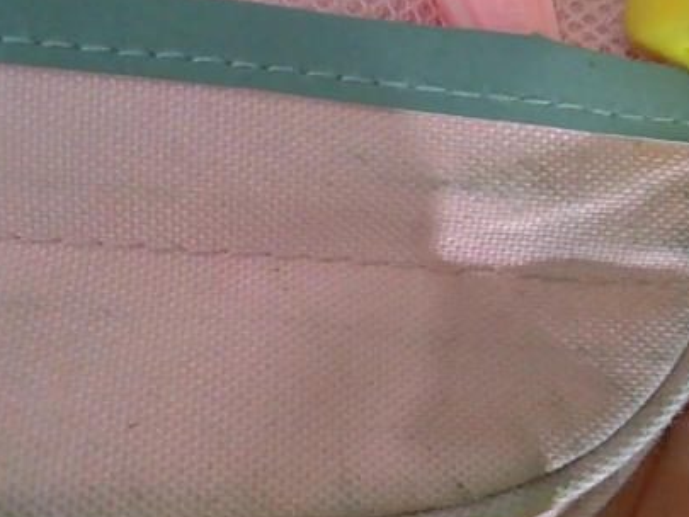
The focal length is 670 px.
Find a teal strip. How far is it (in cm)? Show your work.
Pixel: (227, 55)
Endpoints: (282, 93), (292, 8)
Span in pixels = √((292 − 282)² + (93 − 8)²) = 86 px
True span ≈ 1.1 cm
Distance from the camera = focal length × true span ÷ span in pixels = 670 × 1.1 ÷ 86 = 8.6 cm
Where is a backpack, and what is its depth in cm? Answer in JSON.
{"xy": [211, 281], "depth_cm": 8.3}
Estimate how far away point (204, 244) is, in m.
0.083
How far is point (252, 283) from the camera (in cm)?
8.4
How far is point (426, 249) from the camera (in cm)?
9.1
